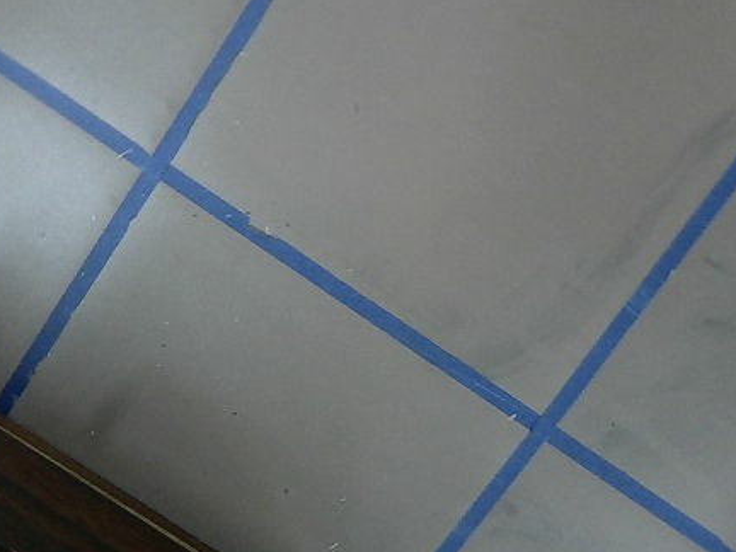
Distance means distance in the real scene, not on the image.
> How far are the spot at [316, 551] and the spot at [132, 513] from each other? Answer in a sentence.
The real-world distance between the spot at [316, 551] and the spot at [132, 513] is approximately 0.103 m.
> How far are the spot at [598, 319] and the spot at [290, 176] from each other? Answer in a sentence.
The real-world distance between the spot at [598, 319] and the spot at [290, 176] is approximately 0.178 m.
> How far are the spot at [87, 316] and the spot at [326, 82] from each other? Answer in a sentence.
The real-world distance between the spot at [87, 316] and the spot at [326, 82] is approximately 0.176 m.
